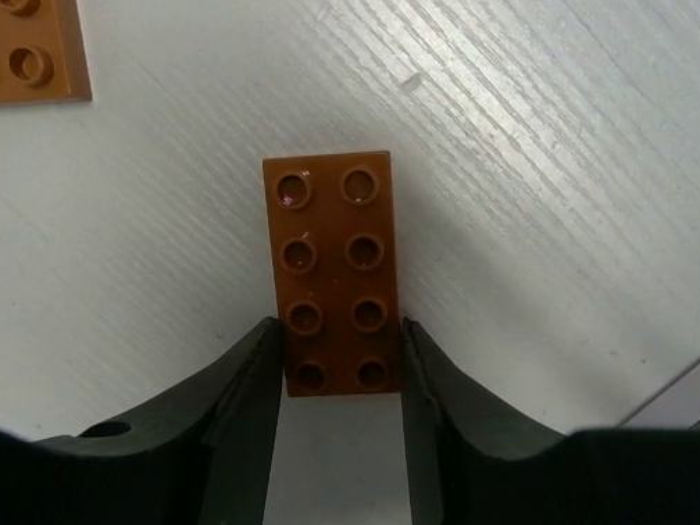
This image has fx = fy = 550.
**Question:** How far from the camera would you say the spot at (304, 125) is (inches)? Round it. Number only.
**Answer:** 5

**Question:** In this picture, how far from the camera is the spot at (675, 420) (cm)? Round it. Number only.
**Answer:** 14

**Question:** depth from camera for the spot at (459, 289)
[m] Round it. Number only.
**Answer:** 0.15

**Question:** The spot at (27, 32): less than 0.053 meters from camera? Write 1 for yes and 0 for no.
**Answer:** 0

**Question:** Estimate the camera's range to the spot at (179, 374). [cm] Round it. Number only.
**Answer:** 16

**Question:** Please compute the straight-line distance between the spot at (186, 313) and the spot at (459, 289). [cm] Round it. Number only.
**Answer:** 8

